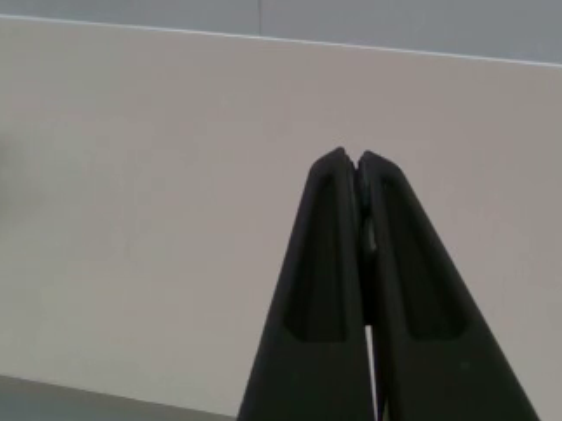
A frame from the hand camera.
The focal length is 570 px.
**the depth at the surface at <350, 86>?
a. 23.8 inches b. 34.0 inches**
a.

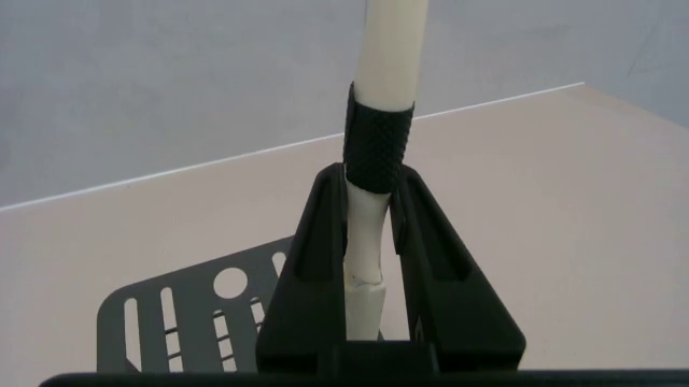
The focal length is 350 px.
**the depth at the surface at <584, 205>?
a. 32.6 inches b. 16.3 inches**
b.

